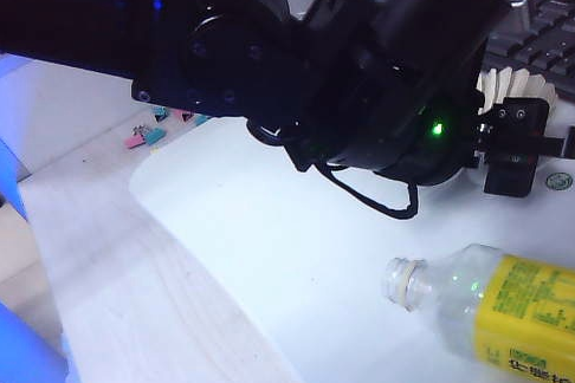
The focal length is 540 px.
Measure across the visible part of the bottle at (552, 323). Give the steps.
Actual span ≈ 6.1 cm
Edges: (532, 379), (572, 271)
Span in the image = √((572 - 532)² + (379 - 271)²) = 115 px
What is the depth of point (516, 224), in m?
0.388
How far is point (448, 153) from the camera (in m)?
0.315
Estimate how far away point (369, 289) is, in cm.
38.5
